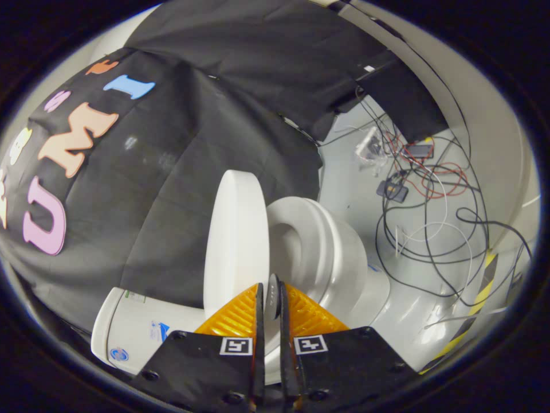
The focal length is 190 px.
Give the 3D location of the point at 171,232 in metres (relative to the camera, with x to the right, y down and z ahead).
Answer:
(-0.360, 0.100, 0.574)

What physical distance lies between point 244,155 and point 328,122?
0.584 meters

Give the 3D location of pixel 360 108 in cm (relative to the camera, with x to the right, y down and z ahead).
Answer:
(48.0, -64.1, 84.3)

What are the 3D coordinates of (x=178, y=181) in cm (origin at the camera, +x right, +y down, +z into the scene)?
(-35.2, -10.8, 61.8)

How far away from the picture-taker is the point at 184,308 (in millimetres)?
441

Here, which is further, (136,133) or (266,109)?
(266,109)

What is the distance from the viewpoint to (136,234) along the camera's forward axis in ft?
1.630

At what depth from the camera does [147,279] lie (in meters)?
0.484

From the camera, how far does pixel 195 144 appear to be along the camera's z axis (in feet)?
2.211

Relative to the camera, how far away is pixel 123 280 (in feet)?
1.403

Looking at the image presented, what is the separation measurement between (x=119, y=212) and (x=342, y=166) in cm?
93.9

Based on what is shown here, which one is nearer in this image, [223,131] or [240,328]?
[240,328]

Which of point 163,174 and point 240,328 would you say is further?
point 163,174

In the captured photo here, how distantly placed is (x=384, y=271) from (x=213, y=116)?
3.094 feet

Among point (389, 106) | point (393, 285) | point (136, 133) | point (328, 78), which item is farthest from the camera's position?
point (328, 78)

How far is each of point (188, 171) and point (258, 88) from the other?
0.652 m

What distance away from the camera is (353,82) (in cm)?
72.6

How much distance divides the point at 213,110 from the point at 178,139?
248 millimetres

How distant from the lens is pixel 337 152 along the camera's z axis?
2.988 ft

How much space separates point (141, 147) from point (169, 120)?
18.3 centimetres

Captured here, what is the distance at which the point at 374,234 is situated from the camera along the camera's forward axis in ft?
1.713

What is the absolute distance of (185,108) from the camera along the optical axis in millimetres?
657

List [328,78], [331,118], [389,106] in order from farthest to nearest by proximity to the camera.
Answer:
[331,118], [328,78], [389,106]
